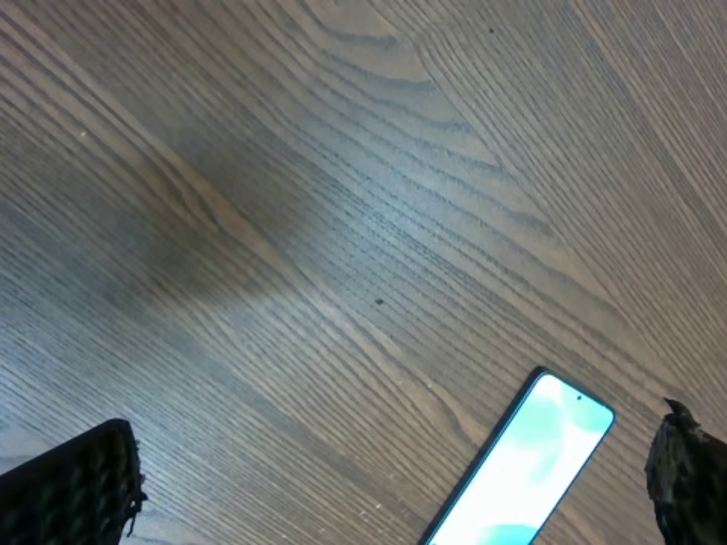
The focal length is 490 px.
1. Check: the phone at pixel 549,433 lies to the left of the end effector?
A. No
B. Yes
A
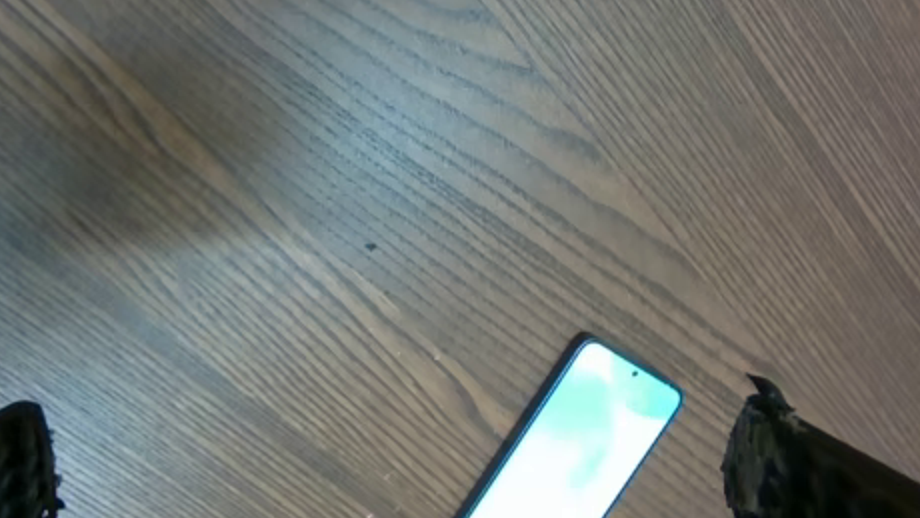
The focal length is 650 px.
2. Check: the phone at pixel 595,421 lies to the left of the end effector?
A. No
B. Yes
A
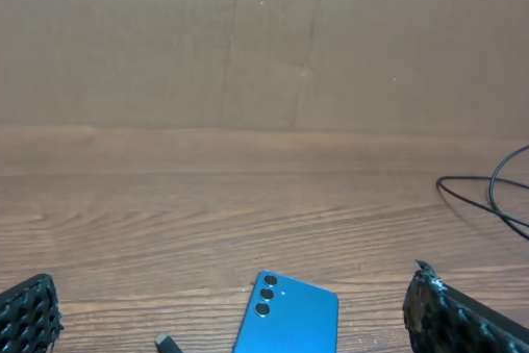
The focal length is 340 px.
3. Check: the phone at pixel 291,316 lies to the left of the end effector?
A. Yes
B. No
B
